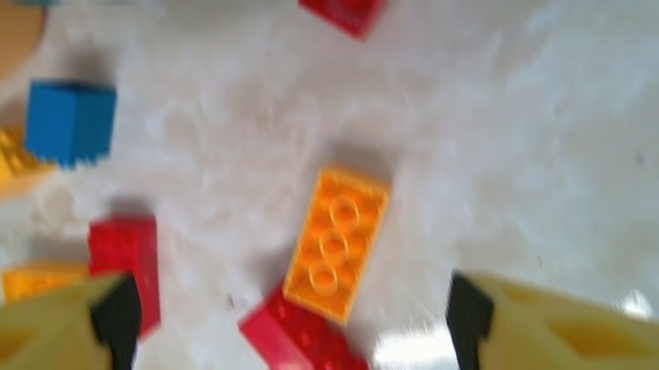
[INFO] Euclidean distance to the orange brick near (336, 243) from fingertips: 12 centimetres
